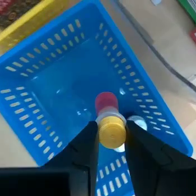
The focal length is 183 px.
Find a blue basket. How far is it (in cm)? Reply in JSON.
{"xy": [48, 89], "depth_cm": 19.6}
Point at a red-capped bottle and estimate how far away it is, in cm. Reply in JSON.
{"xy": [106, 103], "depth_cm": 14.5}
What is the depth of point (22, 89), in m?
0.183
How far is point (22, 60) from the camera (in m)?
0.155
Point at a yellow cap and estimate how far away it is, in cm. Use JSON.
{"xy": [112, 133], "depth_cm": 10.0}
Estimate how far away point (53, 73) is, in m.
0.195
